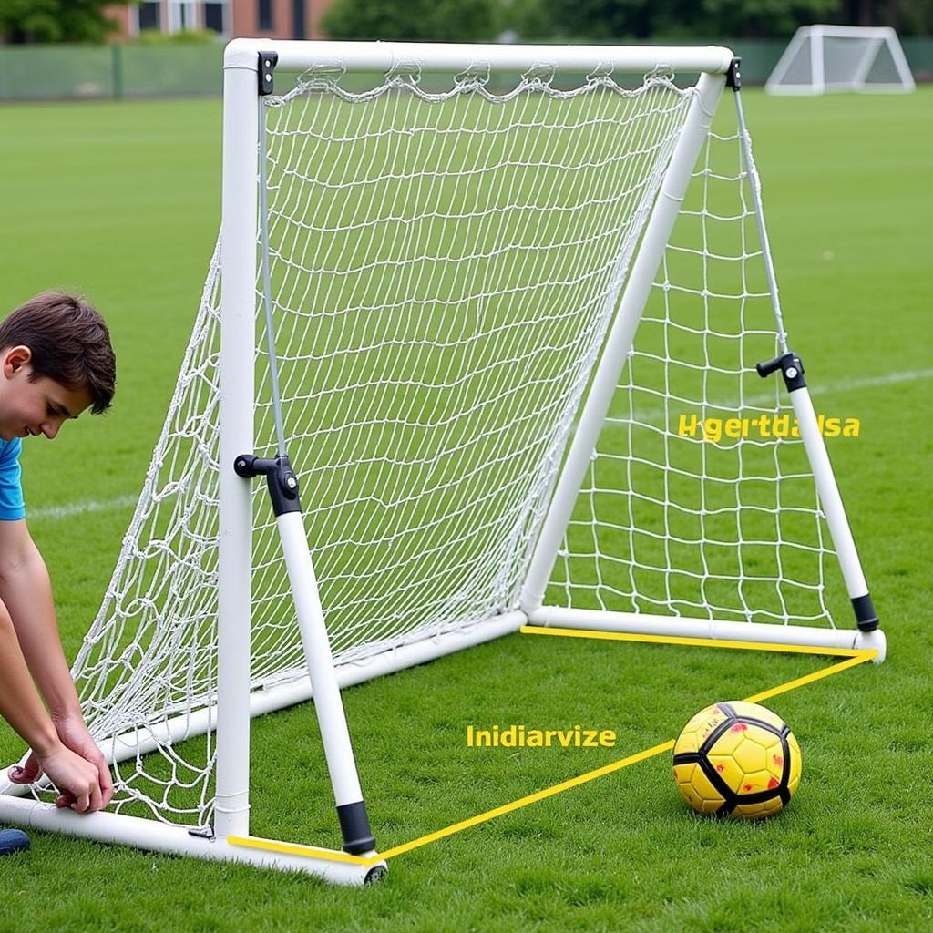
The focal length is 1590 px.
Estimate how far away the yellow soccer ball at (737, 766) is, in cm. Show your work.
Endpoints: (672, 759), (802, 759)
Real size: about 32.5 cm
Apparent size = 802 - 672 = 130 px
Distance = focal length * real size / apparent size = 1590 * 32.5 / 130 = 397.5 cm
